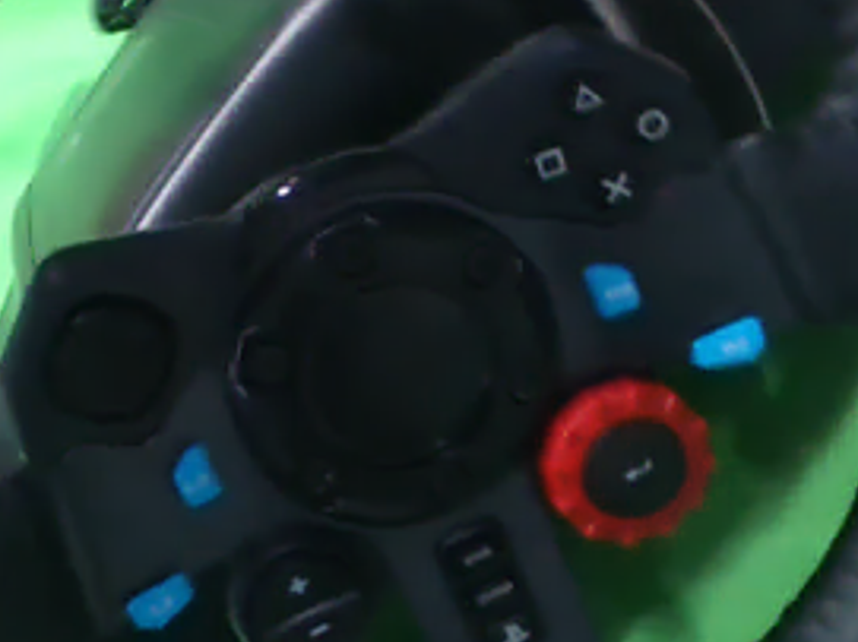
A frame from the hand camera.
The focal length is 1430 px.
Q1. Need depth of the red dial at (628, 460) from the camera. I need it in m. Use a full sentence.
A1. Along the camera's viewing axis, the red dial at (628, 460) is 0.304 metres out.

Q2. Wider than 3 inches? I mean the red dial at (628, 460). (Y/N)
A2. N

